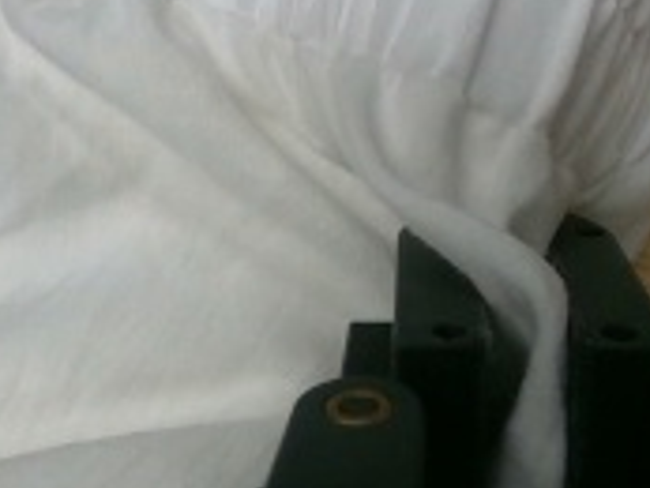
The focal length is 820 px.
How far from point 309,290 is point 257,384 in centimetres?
1.2

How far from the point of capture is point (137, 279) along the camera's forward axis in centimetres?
10.1

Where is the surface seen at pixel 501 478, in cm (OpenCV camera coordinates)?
(1.7, 2.3, 7.7)

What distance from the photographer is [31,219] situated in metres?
0.11

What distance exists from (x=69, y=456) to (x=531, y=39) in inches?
2.80

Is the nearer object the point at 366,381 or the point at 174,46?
the point at 366,381

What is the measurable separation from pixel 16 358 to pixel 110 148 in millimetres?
30

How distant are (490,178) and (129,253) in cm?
4.5

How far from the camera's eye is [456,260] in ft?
0.28

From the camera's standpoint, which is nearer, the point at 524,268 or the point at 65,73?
the point at 524,268

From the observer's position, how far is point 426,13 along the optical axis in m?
0.10

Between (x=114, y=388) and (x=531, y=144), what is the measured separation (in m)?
0.06

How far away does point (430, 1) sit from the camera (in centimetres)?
9.8

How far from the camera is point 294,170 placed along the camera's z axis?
102 millimetres

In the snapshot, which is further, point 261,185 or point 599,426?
point 261,185

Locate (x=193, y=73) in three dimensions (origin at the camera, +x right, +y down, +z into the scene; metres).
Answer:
(-0.017, -0.023, 0.111)

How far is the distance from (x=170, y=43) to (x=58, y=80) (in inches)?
0.74

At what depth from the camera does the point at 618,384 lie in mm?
69

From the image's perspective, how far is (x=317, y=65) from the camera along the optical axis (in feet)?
0.34

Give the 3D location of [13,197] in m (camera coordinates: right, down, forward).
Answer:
(-0.040, -0.006, 0.112)

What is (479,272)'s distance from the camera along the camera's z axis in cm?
8.4
